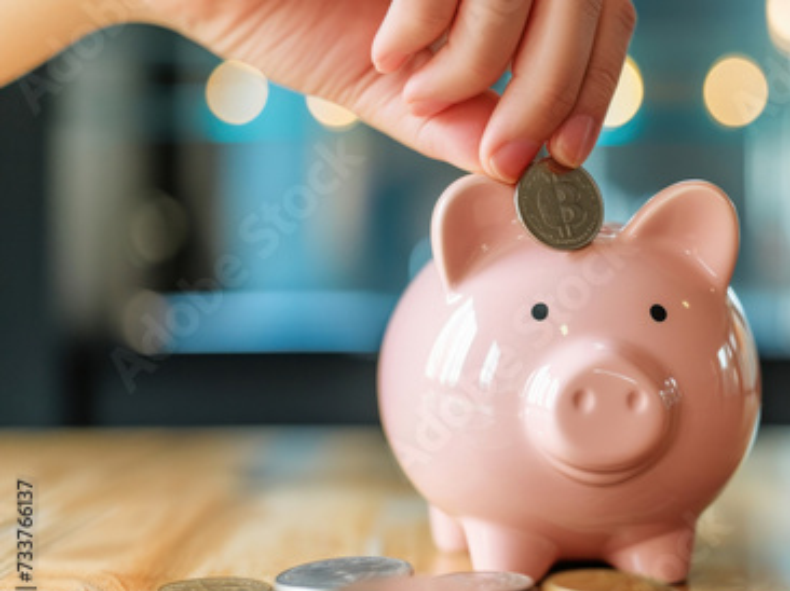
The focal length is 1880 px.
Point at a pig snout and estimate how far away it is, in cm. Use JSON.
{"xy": [598, 413], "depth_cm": 43.2}
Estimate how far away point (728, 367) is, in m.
0.454
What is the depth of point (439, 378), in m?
0.454
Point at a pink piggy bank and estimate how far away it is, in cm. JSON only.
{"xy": [573, 380], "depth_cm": 43.2}
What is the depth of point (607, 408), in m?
0.432
